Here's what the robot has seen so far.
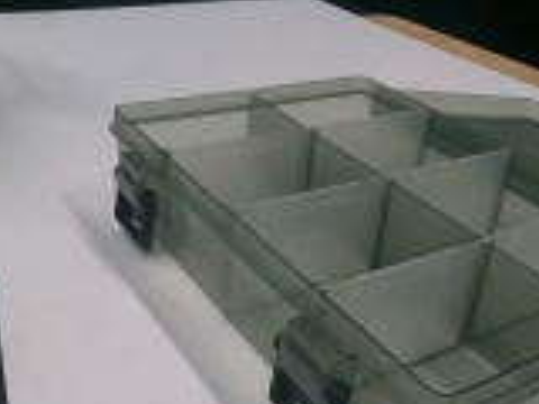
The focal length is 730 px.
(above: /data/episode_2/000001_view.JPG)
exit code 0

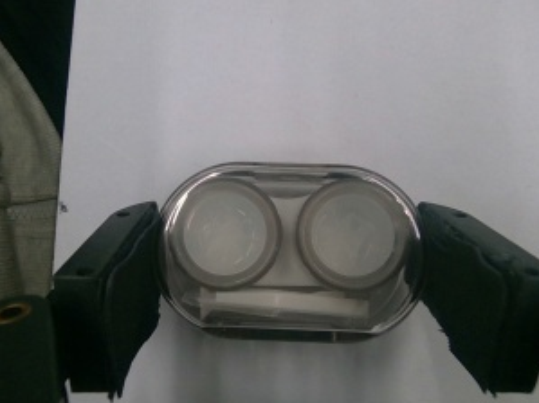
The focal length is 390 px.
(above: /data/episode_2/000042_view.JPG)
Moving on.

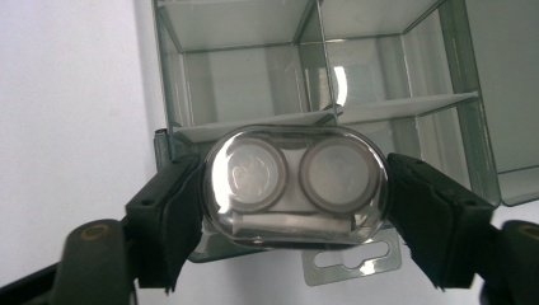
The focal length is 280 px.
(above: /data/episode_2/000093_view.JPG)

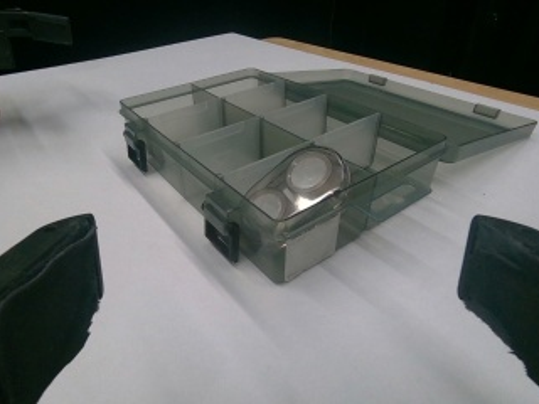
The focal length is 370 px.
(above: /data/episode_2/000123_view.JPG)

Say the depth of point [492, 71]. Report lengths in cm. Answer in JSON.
{"result_cm": 123.9}
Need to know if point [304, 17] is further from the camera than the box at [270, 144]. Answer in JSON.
{"result": true}
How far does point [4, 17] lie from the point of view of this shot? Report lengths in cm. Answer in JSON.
{"result_cm": 30.9}
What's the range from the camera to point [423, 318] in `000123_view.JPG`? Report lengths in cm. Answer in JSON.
{"result_cm": 16.7}
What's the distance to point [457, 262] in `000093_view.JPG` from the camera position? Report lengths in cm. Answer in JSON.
{"result_cm": 6.5}
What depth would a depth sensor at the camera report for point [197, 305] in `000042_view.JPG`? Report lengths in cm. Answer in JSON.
{"result_cm": 7.9}
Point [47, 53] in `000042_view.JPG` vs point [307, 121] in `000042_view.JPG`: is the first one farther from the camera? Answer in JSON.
{"result": true}
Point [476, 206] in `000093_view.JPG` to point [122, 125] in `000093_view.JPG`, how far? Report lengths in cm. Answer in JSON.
{"result_cm": 14.6}
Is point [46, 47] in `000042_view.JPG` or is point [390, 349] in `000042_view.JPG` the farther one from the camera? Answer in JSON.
{"result": "point [46, 47] in `000042_view.JPG`"}
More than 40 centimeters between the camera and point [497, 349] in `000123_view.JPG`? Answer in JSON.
{"result": false}
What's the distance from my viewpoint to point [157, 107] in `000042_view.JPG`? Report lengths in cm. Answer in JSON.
{"result_cm": 11.7}
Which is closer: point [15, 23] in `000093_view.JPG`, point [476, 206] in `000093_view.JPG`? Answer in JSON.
{"result": "point [476, 206] in `000093_view.JPG`"}
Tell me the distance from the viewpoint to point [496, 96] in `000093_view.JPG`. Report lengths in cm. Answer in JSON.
{"result_cm": 15.8}
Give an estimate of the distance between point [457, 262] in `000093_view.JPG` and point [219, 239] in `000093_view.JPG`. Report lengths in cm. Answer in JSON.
{"result_cm": 7.2}
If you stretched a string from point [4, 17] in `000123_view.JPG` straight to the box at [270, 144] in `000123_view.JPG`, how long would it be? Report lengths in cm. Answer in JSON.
{"result_cm": 27.4}
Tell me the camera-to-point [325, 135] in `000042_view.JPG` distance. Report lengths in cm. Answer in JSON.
{"result_cm": 11.7}
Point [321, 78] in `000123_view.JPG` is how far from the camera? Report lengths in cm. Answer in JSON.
{"result_cm": 40.0}
